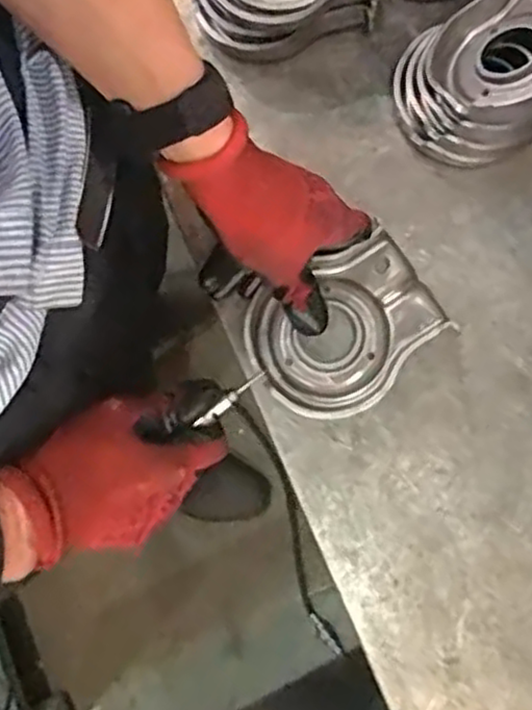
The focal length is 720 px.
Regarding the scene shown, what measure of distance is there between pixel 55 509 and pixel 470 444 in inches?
10.03

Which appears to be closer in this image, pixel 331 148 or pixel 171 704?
pixel 331 148

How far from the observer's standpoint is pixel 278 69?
1.694 feet

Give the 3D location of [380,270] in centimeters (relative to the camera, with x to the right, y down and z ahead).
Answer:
(7.8, -5.8, 48.0)

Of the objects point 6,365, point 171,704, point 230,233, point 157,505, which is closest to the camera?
point 6,365

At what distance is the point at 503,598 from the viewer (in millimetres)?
462

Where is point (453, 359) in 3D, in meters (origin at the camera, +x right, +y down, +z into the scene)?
(0.126, 0.002, 0.481)

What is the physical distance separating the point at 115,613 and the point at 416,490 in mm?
850

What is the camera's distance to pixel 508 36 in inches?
17.46

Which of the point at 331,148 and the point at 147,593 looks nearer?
the point at 331,148

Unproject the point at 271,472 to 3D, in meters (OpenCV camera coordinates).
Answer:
(0.011, 0.183, 1.202)

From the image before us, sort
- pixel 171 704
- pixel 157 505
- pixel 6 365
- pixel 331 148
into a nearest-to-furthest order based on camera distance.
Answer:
1. pixel 6 365
2. pixel 157 505
3. pixel 331 148
4. pixel 171 704

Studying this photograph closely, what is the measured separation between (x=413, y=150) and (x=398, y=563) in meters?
0.277

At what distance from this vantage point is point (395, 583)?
46.8 cm

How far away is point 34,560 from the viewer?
430 millimetres

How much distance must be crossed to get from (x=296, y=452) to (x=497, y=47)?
29.9cm

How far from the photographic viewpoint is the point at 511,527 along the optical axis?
466mm

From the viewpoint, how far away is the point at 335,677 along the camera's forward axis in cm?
114.4

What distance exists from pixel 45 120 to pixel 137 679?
1.042 meters

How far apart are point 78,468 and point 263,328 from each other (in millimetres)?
139

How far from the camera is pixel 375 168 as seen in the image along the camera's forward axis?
0.500 metres

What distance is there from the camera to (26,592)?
120.2 cm

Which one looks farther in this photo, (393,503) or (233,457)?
(233,457)
